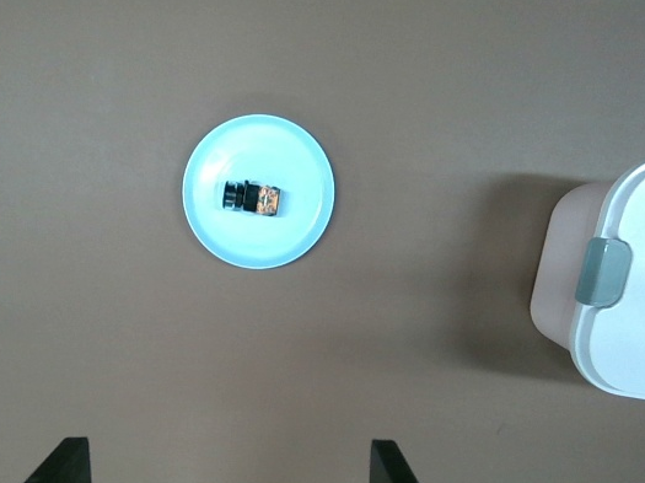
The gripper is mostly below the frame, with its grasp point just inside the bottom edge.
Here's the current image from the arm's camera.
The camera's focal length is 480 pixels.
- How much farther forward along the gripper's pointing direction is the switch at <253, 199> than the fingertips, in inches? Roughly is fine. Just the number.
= 17
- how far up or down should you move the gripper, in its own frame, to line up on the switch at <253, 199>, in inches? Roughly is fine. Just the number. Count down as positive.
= -5
